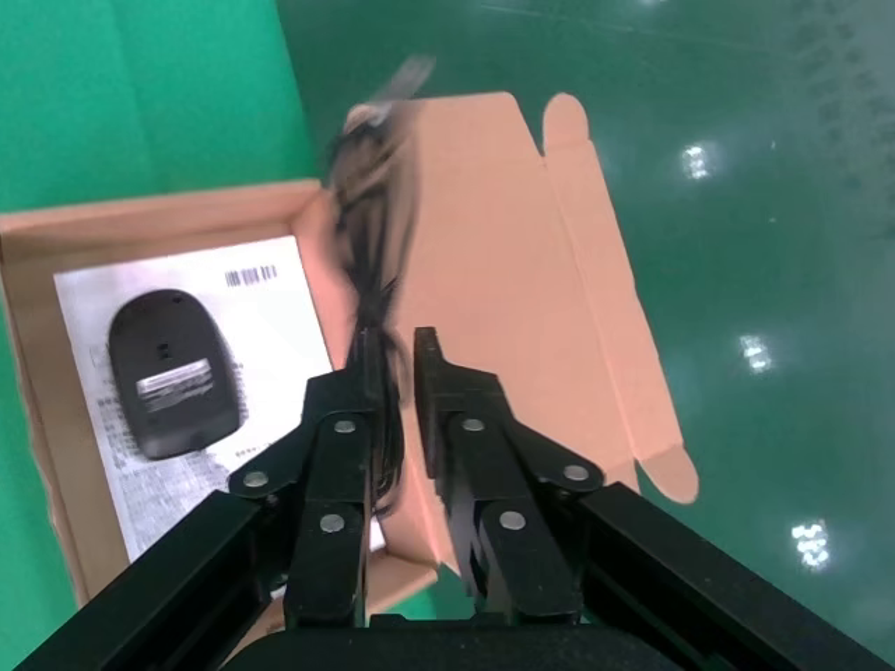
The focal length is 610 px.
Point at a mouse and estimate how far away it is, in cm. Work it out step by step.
Position in the image: (167, 345)
Edges: (152, 293), (195, 450)
Apparent span = √((195 − 152)² + (450 − 293)²) = 163 px
True span ≈ 9.1 cm
Distance = focal length × true span ÷ apparent span = 610 × 9.1 ÷ 163 = 34.1 cm
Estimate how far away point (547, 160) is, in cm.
44.2
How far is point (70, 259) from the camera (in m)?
0.324
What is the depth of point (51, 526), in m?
0.303
